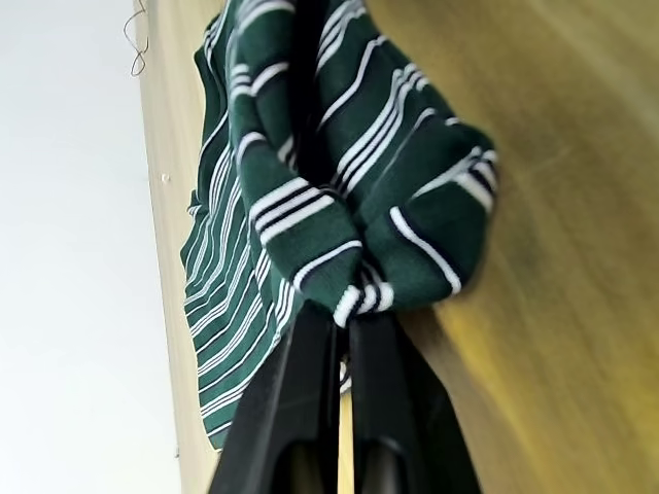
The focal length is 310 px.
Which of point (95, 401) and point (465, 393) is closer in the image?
point (465, 393)

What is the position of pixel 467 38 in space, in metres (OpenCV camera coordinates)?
(0.034, -0.059, 0.080)

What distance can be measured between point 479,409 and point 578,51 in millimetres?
81

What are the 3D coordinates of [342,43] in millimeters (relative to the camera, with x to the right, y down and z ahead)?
(2, -65, 91)

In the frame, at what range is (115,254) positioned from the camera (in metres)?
0.61

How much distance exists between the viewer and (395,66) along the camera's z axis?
0.09 meters

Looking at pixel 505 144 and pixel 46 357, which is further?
pixel 46 357

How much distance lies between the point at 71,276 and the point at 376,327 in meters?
0.71

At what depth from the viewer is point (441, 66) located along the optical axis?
0.273 ft

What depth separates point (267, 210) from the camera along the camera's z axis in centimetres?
8.7

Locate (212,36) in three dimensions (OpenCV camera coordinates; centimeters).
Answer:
(-7.3, -13.8, 18.6)

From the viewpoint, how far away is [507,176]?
0.07m

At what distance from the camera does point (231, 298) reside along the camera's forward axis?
205 millimetres

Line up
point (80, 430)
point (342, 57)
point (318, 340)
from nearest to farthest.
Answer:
point (318, 340) → point (342, 57) → point (80, 430)

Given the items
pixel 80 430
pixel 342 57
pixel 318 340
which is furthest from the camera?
pixel 80 430

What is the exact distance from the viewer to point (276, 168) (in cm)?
9.0

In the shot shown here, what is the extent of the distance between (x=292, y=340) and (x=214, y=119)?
199 mm

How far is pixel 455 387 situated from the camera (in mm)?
83

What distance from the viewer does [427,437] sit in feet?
0.17

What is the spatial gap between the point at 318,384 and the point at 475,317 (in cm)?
4.2

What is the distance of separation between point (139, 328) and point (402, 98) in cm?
66.5
